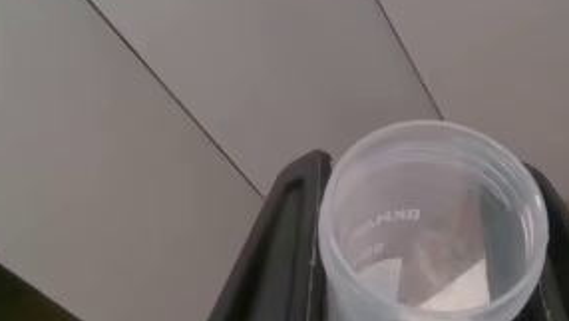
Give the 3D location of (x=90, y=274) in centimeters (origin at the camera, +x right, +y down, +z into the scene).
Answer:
(-33.5, 19.9, 114.6)

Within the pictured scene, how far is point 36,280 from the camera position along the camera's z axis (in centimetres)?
109.1

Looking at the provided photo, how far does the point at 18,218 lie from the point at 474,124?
0.840 m

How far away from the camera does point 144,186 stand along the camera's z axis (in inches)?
46.99

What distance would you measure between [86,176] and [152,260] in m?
0.204

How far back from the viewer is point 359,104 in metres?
1.258

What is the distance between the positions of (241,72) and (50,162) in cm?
35.9

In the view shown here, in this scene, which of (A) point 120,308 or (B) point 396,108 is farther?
(B) point 396,108

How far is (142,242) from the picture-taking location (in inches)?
47.35

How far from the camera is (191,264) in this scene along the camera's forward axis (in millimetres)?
1271

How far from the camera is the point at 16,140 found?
1.048 m

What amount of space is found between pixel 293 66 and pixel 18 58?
452 millimetres

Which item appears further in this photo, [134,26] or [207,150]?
[207,150]

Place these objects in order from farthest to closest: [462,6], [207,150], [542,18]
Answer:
[207,150] > [462,6] > [542,18]

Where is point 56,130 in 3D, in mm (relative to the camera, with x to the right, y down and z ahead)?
(-365, -46, 1083)

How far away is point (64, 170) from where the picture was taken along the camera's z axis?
109.8 cm

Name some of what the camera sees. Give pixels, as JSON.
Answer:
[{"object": "clear graduated test tube", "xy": [422, 294]}]

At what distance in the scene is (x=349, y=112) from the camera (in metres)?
1.266
